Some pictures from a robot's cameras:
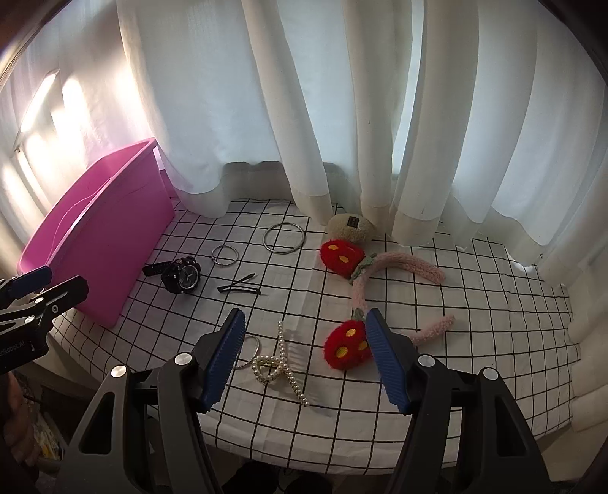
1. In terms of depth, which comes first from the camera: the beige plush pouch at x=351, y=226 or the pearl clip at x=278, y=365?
pearl clip
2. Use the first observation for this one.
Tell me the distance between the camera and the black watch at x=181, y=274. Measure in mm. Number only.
318
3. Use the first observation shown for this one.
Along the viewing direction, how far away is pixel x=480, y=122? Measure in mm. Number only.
217
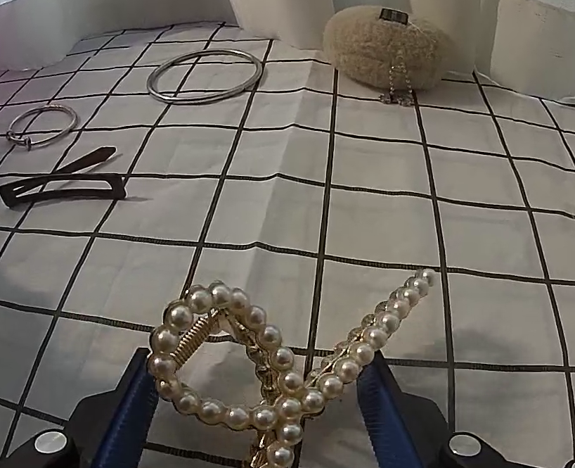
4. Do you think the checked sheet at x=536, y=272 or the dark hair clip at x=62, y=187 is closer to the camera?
checked sheet
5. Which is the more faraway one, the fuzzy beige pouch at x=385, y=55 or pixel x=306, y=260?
fuzzy beige pouch at x=385, y=55
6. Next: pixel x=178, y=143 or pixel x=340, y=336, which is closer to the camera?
pixel x=340, y=336
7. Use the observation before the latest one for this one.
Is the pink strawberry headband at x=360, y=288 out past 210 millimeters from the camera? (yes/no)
yes
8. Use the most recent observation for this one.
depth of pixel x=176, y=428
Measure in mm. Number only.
117
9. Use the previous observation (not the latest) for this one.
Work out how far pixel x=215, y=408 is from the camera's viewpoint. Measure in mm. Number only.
237
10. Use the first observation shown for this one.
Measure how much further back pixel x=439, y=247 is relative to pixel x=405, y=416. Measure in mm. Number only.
151
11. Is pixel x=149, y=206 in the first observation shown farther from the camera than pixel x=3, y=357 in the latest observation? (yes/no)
yes
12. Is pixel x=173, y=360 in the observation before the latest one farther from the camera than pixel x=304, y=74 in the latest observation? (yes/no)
no
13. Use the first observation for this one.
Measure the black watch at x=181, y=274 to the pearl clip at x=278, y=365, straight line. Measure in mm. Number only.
196
